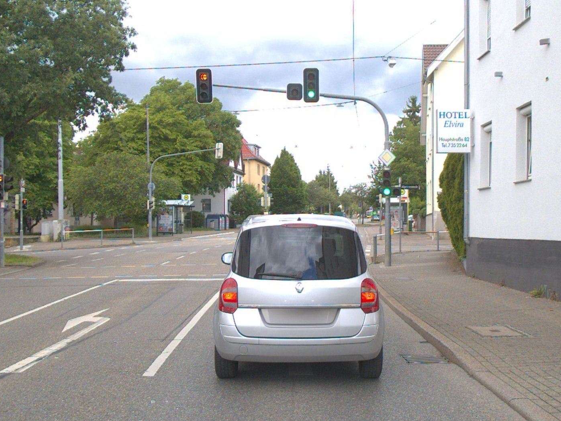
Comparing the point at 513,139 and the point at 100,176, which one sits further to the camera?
the point at 100,176

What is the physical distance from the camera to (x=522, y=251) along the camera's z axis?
40.9ft

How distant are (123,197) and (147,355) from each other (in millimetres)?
42847

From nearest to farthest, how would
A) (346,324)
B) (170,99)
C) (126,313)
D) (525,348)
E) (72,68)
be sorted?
(346,324), (525,348), (126,313), (72,68), (170,99)

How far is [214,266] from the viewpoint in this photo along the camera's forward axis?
70.5 ft

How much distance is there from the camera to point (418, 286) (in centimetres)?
1383

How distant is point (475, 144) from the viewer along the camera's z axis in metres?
15.5

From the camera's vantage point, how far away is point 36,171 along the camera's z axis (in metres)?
56.7

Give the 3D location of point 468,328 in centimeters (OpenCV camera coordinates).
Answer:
(249, 149, 851)

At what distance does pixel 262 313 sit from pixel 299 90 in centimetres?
1570

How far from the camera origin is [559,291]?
10954mm

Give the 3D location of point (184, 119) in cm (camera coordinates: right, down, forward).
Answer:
(-928, -843, 6328)

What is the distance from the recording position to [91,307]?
11833 mm

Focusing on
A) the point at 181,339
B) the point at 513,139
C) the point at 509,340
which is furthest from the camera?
the point at 513,139

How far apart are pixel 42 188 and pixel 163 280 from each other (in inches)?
1767

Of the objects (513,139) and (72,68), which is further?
(72,68)

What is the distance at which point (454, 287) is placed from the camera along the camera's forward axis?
13.4 metres

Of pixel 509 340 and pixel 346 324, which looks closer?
pixel 346 324

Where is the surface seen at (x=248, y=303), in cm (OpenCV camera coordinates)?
(-29, 80, 583)

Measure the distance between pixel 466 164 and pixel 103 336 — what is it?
1088cm

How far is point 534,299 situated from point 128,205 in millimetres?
40356

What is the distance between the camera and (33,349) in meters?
7.96

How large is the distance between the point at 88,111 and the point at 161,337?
73.5ft
